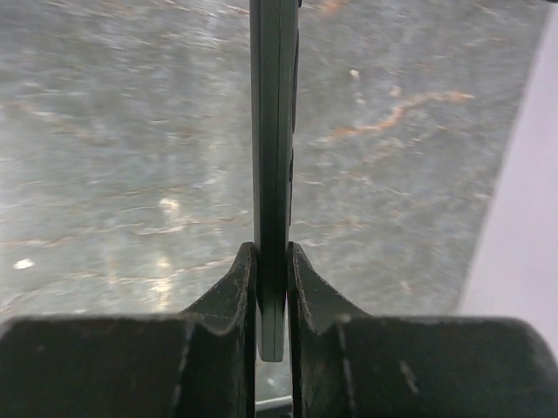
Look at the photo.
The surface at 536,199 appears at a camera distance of 39cm.
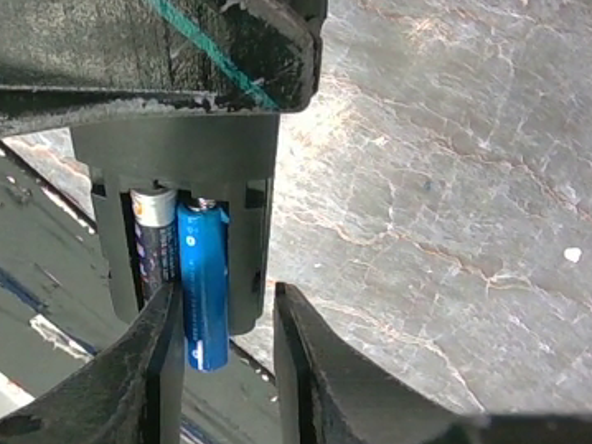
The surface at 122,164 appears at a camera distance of 11cm.
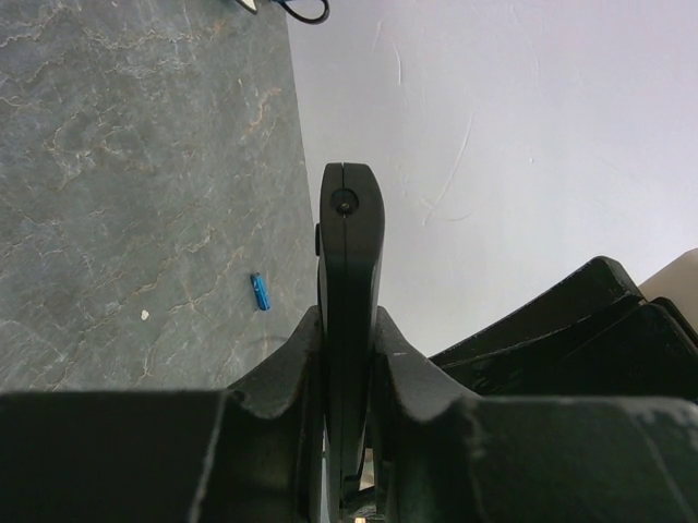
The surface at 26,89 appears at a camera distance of 20cm.
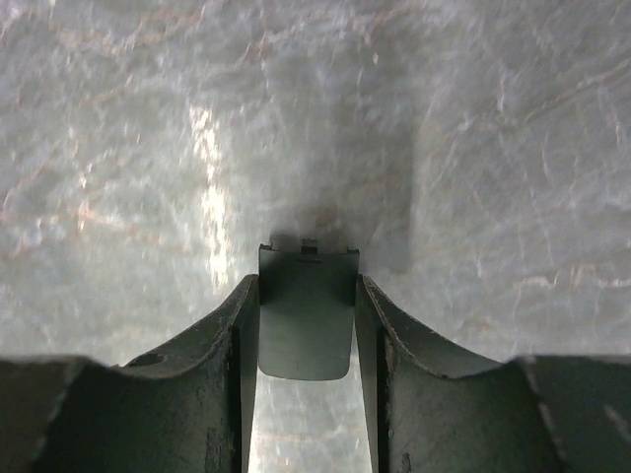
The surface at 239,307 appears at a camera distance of 11cm.
